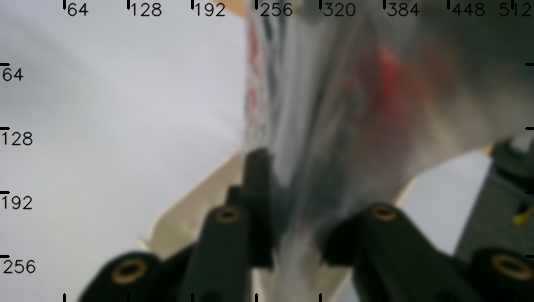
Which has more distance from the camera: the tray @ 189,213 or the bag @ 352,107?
The tray
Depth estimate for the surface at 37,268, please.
9.9 in
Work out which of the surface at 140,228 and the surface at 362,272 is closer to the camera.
The surface at 362,272
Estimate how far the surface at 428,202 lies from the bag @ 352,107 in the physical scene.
12.7 in
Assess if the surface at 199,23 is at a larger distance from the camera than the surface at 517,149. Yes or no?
No
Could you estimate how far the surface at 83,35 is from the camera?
17.2 in
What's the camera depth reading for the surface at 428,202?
12.6 in
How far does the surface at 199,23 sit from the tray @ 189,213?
14.1 in
